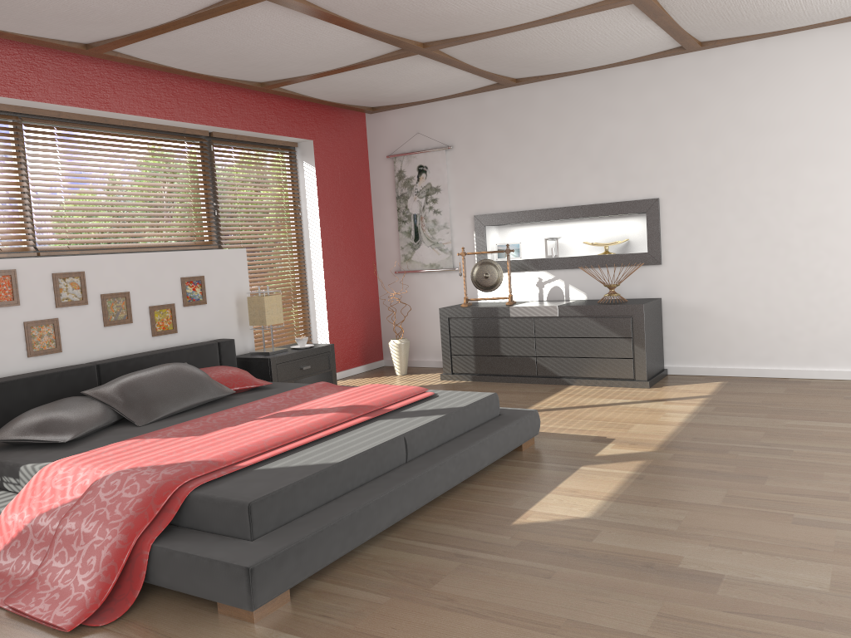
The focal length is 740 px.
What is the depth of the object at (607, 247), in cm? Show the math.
Edge pixels: (583, 243), (629, 240)
Physical span ≈ 37.3 cm
Span in the image = √((629 − 583)² + (243 − 240)²) = 46 px
Depth = focal length × physical span ÷ span in the image = 740 × 37.3 ÷ 46 = 600.0 cm
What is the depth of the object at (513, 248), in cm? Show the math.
Edge pixels: (497, 248), (520, 248)
Physical span ≈ 20.5 cm
Span in the image = 520 − 497 = 23 px
Depth = focal length × physical span ÷ span in the image = 740 × 20.5 ÷ 23 = 659.6 cm
